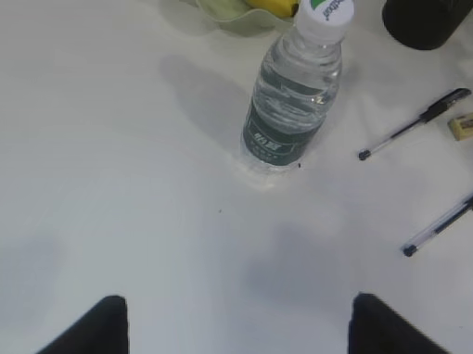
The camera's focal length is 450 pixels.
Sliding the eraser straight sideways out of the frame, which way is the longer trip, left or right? left
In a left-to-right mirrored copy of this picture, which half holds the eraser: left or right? left
